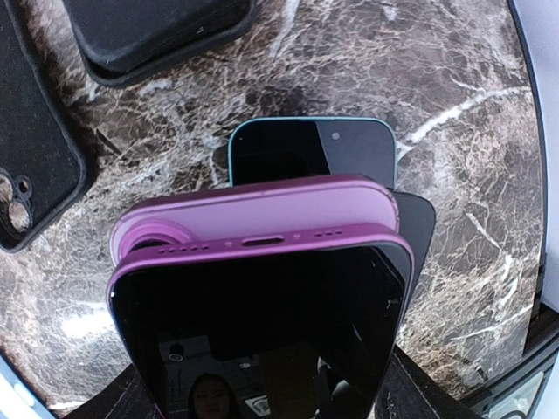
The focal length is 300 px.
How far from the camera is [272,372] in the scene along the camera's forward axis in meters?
0.067

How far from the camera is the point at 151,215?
0.063 metres

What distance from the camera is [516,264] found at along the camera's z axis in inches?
6.24

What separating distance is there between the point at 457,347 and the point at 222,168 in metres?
0.194

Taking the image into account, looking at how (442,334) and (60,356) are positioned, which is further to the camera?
(442,334)

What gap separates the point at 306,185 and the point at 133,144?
87 millimetres

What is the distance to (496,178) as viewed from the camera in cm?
14.1

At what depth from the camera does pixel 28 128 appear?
0.103 meters

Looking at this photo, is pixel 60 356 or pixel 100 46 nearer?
pixel 100 46

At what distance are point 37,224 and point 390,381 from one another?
0.150 metres

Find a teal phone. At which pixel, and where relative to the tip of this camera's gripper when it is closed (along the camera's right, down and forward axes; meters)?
(306, 148), offset (0.013, -0.076, 0.022)

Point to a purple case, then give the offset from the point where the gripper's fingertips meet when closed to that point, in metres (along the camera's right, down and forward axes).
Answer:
[253, 218], offset (-0.004, -0.050, -0.028)

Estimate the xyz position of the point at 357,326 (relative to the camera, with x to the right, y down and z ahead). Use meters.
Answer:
(0.020, 0.026, 0.062)

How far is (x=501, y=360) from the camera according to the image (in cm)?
18.2

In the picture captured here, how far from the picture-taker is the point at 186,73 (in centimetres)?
11.4

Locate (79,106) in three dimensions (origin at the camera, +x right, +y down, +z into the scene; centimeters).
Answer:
(-8.7, -4.7, 11.0)

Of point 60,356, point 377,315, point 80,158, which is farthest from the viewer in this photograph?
point 60,356

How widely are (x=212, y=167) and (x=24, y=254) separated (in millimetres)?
116

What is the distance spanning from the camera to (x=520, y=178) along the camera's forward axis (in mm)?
144
